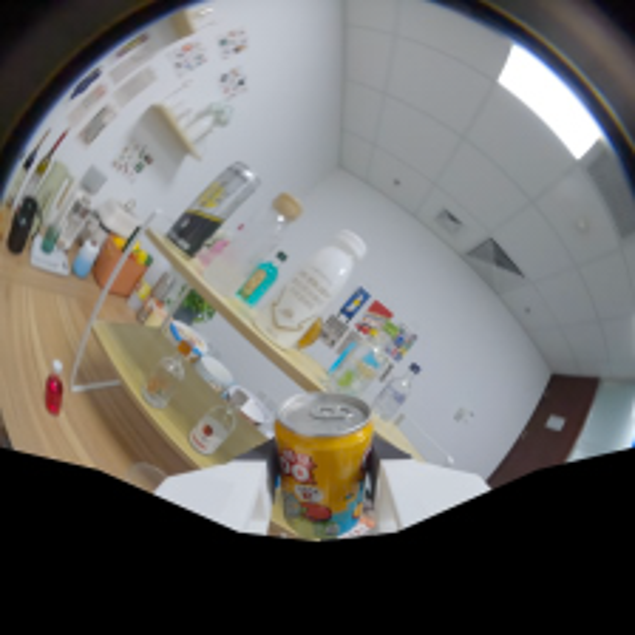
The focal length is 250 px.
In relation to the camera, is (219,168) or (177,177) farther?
(219,168)

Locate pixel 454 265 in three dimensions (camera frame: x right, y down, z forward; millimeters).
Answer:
(1334, -528, 2108)

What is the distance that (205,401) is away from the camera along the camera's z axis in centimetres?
36.6

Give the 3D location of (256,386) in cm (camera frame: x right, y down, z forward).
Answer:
(-52.9, 58.8, 204.9)

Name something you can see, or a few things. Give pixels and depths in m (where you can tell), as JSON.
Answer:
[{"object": "white ceiling", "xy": [469, 171], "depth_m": 1.213}, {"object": "orange container", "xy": [120, 267]}, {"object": "long wooden shelf", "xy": [233, 304]}, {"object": "yellow can", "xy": [321, 460], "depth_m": 0.088}, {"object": "teal bottle", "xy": [259, 276]}, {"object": "wooden counter", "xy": [58, 426]}]

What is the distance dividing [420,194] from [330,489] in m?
2.257

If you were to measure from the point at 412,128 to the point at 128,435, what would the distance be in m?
2.044

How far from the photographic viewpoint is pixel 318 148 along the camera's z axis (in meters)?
1.716

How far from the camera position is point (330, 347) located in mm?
2059

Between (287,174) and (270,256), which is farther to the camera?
(270,256)

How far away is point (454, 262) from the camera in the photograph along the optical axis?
6.928 feet

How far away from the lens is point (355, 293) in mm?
2096

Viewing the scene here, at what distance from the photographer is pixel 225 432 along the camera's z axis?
250 mm

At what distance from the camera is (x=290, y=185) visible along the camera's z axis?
1.861 m

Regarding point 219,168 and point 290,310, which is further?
point 219,168

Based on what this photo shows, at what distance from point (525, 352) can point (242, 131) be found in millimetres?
3216

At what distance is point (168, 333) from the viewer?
62.0 cm

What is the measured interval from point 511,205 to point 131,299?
2.143 m
